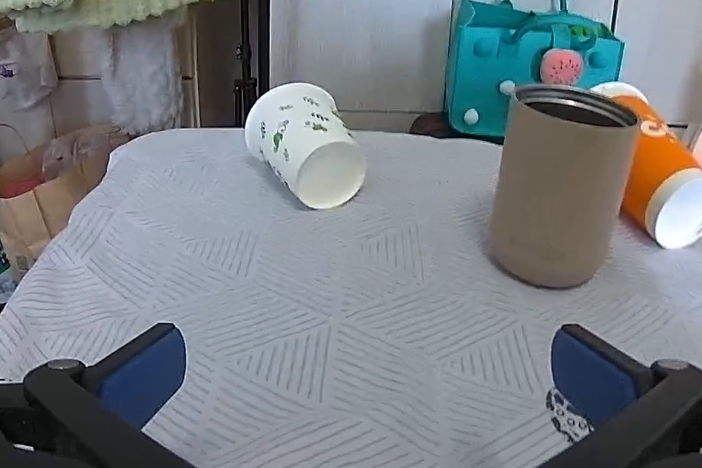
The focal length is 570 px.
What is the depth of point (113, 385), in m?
0.103
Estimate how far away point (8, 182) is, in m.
0.966
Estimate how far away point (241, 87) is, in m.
1.345
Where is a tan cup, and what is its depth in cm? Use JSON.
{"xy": [563, 186], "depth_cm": 29.2}
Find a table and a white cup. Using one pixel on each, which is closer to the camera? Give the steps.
Table: pixel (279, 321), depth ≈ 28.5 cm
White cup: pixel (306, 156), depth ≈ 36.7 cm
Compare the depths: 28.5 < 36.7
Closer: table
